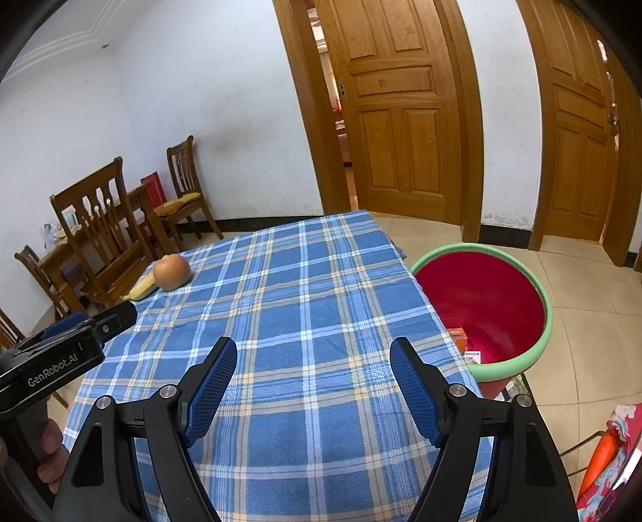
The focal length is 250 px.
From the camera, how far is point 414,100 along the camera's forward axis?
3.645ft

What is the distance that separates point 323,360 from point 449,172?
1.481 m

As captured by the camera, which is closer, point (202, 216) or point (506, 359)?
point (506, 359)

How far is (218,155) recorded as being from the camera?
1.618 metres

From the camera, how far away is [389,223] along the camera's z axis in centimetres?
161.1

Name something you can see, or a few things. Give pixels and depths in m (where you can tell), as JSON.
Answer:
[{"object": "yellow banana", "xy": [143, 289], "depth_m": 0.411}, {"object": "blue plaid cloth", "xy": [305, 321], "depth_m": 0.296}, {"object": "round reddish apple", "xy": [171, 271], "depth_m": 0.391}, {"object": "small orange box", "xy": [458, 336]}]

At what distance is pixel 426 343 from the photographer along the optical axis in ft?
0.764

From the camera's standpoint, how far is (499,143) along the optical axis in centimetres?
84.7

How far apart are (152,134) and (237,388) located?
249.8 cm

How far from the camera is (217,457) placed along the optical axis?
0.557ft

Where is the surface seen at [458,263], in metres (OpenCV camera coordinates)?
(0.248, -0.020, 0.381)

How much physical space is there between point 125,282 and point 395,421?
1.245 meters

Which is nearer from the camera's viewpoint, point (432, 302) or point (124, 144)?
point (432, 302)

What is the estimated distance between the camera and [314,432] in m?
0.184

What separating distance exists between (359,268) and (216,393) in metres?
0.299

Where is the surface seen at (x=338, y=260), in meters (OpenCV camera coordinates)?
(0.036, -0.022, 0.390)

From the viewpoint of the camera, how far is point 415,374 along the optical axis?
8.2 cm

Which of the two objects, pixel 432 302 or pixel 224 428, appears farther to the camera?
pixel 432 302
